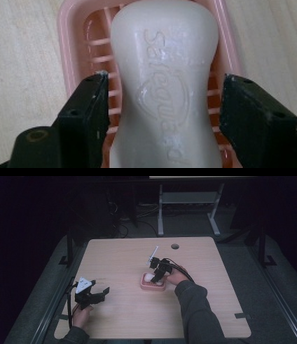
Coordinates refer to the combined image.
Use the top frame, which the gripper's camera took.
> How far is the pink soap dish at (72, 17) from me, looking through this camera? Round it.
5 inches.
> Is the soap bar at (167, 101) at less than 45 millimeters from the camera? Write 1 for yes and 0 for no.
0
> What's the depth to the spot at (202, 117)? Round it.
4 inches.
